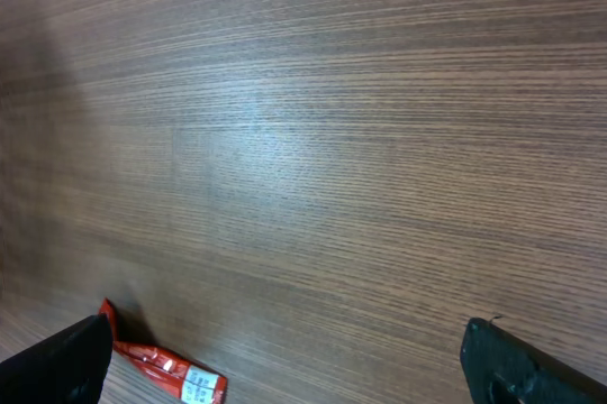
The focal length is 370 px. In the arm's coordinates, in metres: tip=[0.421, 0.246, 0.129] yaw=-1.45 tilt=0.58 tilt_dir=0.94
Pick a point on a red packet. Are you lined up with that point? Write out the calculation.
Red packet: at (193, 385)
Spot straight below the gripper: (386, 250)
Error right in the image ≈ -0.149 m
Error up in the image ≈ -0.122 m
Image right, in the arm's axes = (cos(yaw), sin(yaw)) = (cos(-1.45), sin(-1.45)) = (0.121, -0.993)
Image up, in the arm's axes = (-sin(yaw), cos(yaw)) = (0.993, 0.121)
Move = error right * image right + error up * image up = -0.149 * (0.121, -0.993) + (-0.122) * (0.993, 0.121) = (-0.139, 0.133) m
New position = tip + move = (0.421, 0.246) + (-0.139, 0.133) = (0.282, 0.379) m
Length of the move = sqrt((-0.139)^2 + 0.133^2) = 0.192 m
Lined up (within 0.02 m)? 0.192 >= 0.02, so no
